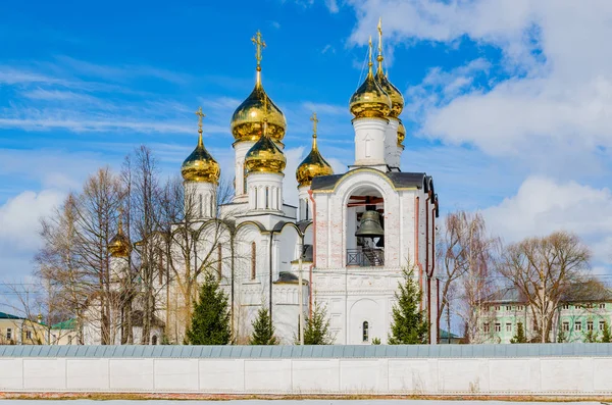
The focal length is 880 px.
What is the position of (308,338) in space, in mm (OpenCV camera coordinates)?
(85, 4500, 29328)

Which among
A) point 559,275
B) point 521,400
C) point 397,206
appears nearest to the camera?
point 521,400

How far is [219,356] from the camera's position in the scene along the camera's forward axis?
22.9 m

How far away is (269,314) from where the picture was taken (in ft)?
113

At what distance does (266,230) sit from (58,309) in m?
8.71

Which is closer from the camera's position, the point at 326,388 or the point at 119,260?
the point at 326,388

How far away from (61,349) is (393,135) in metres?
17.9

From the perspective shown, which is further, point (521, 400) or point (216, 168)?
point (216, 168)

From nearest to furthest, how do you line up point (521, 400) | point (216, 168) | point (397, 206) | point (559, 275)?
point (521, 400)
point (397, 206)
point (216, 168)
point (559, 275)

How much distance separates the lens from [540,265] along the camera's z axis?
47.8 meters

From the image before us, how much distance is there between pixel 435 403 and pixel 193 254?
1761 cm

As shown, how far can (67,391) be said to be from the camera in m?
23.1

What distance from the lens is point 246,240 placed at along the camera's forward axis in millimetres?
35844

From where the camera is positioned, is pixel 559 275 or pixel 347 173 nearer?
pixel 347 173

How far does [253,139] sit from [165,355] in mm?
18313

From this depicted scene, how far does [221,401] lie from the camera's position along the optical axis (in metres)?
22.3

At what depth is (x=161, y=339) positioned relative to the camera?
117 feet

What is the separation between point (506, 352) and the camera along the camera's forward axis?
72.0 feet

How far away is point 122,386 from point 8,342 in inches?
1324

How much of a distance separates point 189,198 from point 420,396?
16.1m

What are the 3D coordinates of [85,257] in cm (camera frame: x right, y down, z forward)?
(-809, 202, 3241)

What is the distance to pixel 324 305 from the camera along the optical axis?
31594 millimetres

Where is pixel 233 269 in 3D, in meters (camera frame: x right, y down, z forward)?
(-2.93, 2.71, 35.56)
